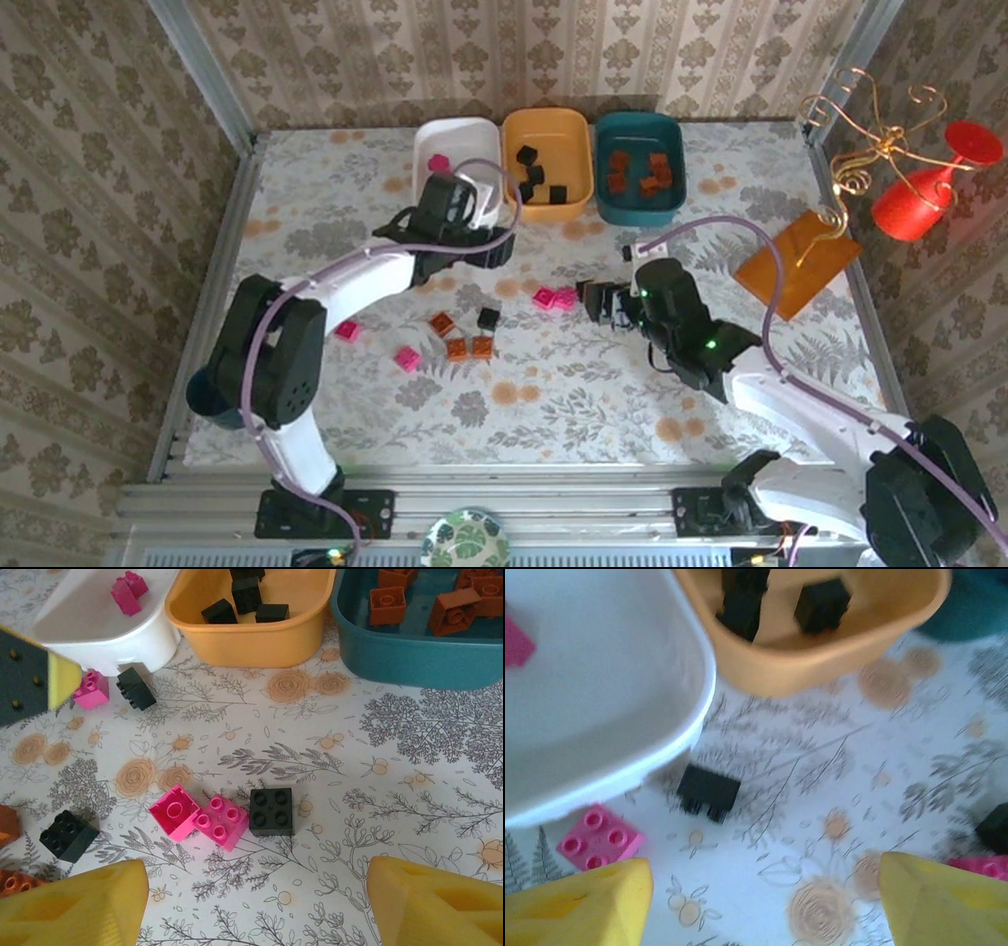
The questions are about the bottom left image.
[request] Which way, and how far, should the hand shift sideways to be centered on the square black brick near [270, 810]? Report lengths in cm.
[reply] 1.2 cm right
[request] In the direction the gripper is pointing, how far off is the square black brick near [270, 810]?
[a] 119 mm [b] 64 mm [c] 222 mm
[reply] a
